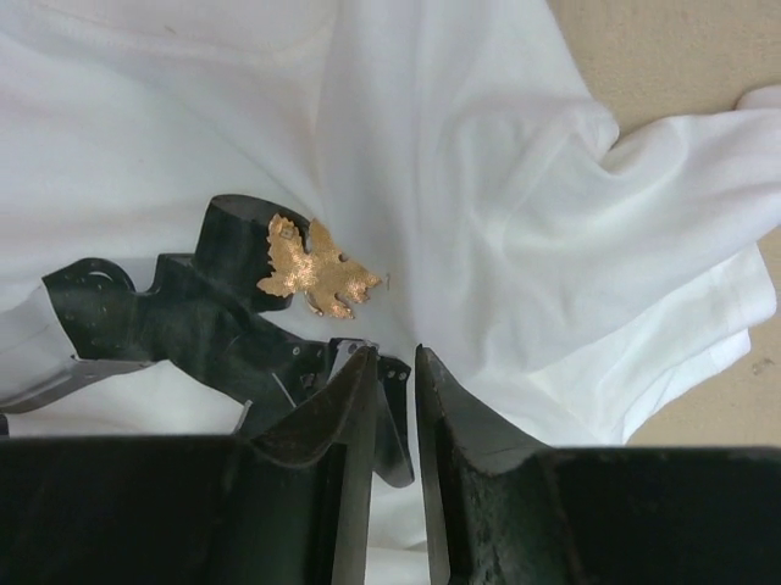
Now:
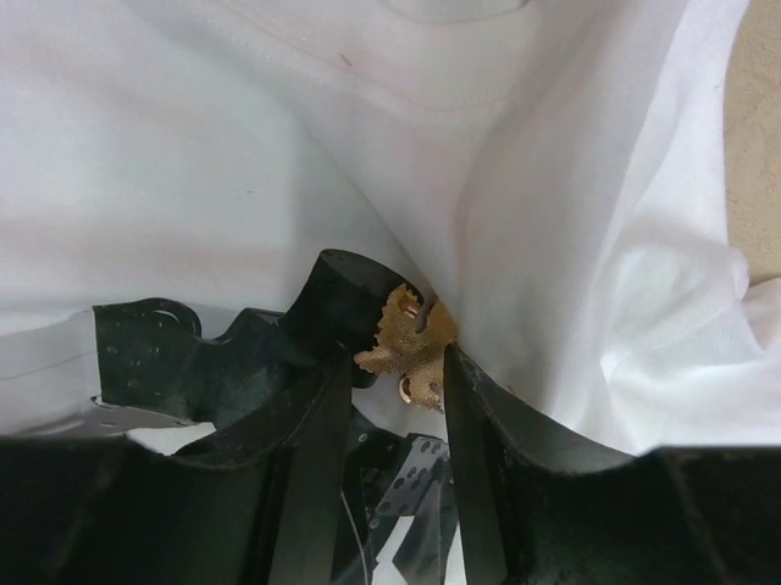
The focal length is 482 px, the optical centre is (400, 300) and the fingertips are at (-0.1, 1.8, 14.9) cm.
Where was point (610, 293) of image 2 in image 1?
[459, 163]
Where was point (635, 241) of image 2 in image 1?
[468, 115]
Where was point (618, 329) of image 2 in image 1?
[483, 195]
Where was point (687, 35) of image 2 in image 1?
out of view
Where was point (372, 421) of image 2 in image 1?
[299, 335]
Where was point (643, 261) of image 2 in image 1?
[479, 128]
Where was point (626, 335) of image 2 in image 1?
[493, 198]
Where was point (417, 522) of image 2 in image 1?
[377, 421]
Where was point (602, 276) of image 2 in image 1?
[439, 151]
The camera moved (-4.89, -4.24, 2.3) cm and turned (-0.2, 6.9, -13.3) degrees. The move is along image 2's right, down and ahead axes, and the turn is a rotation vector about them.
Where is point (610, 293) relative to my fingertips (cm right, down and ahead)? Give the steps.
Match in image 1: (459, 163)
Lens distortion: small
Corrected for the turn = (459, 163) rotated by (0.2, -6.9, 13.3) degrees = (431, 173)
Disparity in x = 431 - 610 = -179 px
Pixels from centre = 431 - 400 = 31 px
Depth = (focal length × move right - pixels from centre × move ahead) / disparity = (482 × (-4.89) - 31 × 2.3) / (-179) = (-2356.98 - 71.3) / (-179) = -2428.28 / (-179) = 13.6 cm
Right of the camera = (x - centre x) × depth / focal length = (610 - 400) × 13.6 / 482 = 5.9 cm
Down from the camera = (y - centre y) × depth / focal length = (293 - 300) × 13.6 / 482 = -0.2 cm
From the fingertips = (right, down, depth) - fingertips = (5.9, -0.2, 13.6) - (-0.1, 1.8, 14.9) = (6.0, -2.0, -1.3) cm
Is that point where the fingertips would close? no
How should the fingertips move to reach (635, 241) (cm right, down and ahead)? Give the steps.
Match in image 1: (468, 115)
Lens distortion: small
Corrected for the turn = (468, 115) rotated by (0.2, -6.9, 13.3) degrees = (450, 130)
Disparity in x = 450 - 635 = -185 px
Pixels from centre = 450 - 400 = 50 px
Depth = (focal length × move right - pixels from centre × move ahead) / disparity = (482 × (-4.89) - 50 × 2.3) / (-185) = (-2356.98 - 115) / (-185) = -2471.98 / (-185) = 13.4 cm
Right of the camera = (x - centre x) × depth / focal length = (635 - 400) × 13.4 / 482 = 6.5 cm
Down from the camera = (y - centre y) × depth / focal length = (241 - 300) × 13.4 / 482 = -1.6 cm
From the fingertips = (right, down, depth) - fingertips = (6.5, -1.6, 13.4) - (-0.1, 1.8, 14.9) = (6.6, -3.4, -1.5) cm
Is that point where the fingertips would close? no
